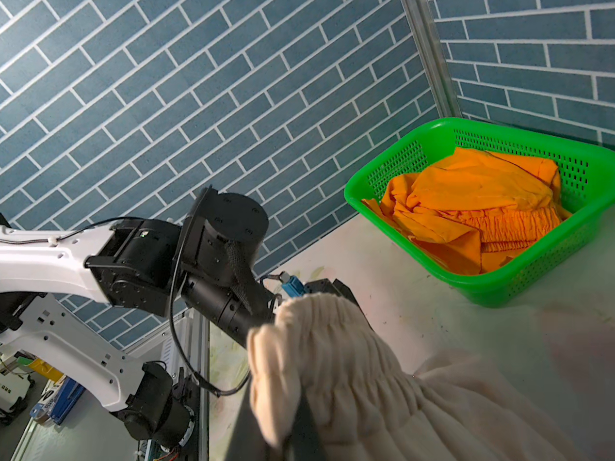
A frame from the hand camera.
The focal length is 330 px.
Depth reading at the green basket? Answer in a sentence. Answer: The depth is 16.8 inches.
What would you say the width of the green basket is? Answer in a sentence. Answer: I'd say 13.2 inches.
